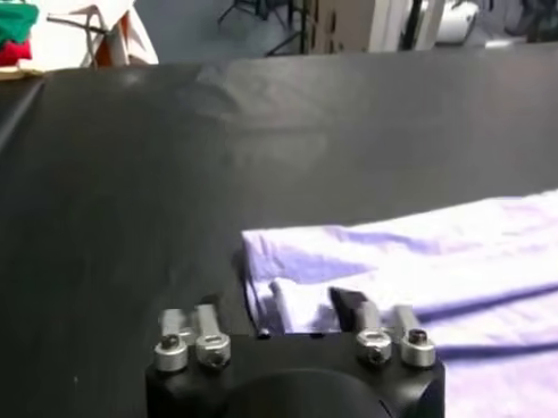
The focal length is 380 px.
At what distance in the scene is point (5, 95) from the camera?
46.8 centimetres

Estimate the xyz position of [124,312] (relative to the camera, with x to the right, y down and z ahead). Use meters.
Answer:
(-0.107, 0.072, 0.253)

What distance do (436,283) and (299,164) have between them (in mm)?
175

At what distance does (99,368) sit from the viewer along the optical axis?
22.5 cm

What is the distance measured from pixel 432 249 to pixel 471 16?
119.07 inches

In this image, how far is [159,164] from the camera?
0.373 metres

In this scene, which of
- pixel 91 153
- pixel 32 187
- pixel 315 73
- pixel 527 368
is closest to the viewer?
pixel 527 368

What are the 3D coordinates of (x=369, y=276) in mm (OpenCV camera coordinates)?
(65, 48, 268)

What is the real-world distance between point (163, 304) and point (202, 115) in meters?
0.256

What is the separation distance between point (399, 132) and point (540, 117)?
184mm

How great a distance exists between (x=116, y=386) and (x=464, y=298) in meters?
0.232

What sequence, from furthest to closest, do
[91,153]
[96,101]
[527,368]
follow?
[96,101] > [91,153] > [527,368]

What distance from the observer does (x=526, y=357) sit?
0.248m

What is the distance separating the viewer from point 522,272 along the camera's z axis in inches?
10.43

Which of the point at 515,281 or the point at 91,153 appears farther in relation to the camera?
the point at 91,153

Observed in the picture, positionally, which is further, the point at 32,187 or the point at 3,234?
the point at 32,187

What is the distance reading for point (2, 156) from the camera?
1.241 ft

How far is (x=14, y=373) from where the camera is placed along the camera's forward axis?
0.220 m

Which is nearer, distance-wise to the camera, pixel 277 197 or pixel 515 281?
pixel 515 281

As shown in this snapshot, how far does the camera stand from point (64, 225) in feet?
1.020

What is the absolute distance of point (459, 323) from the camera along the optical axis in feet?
0.836

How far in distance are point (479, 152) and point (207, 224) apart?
296mm

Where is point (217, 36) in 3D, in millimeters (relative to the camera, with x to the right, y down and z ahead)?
(-467, -1305, 2812)
